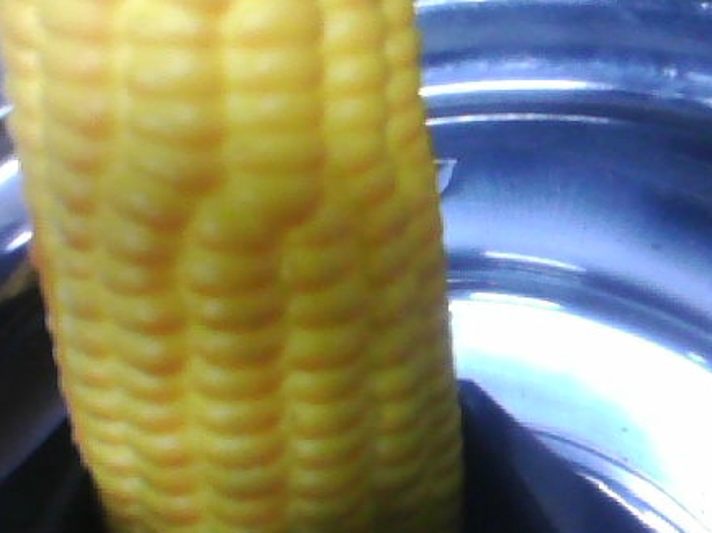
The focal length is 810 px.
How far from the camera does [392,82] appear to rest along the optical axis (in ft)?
0.256

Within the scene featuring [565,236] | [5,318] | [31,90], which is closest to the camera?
[31,90]

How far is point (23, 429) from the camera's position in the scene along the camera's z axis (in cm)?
14.0

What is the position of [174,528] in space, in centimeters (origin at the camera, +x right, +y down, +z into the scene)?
(-1.9, 2.8, 8.5)

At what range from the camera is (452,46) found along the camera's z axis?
0.400 feet

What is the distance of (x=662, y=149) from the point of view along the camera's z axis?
0.469 feet

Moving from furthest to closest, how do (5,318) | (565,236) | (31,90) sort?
(565,236)
(5,318)
(31,90)

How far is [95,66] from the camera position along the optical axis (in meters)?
0.071

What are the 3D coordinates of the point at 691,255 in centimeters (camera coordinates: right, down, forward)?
(6.3, -0.2, 16.1)

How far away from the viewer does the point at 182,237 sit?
76 millimetres

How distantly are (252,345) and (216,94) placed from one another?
2.5 cm

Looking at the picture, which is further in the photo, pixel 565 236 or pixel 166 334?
pixel 565 236

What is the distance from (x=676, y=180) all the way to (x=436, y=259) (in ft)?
0.259

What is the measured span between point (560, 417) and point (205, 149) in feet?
0.400

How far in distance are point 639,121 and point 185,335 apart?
92 millimetres

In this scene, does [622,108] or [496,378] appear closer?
[622,108]

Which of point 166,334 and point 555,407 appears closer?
point 166,334

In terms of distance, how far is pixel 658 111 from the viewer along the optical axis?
0.439 ft

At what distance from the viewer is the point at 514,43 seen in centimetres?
12.3

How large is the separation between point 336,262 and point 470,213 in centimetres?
9.0

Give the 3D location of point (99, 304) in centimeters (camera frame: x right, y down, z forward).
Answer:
(-2.6, 0.4, 7.9)

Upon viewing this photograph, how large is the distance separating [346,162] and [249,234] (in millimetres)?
12

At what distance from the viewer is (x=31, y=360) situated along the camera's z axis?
13.9 cm
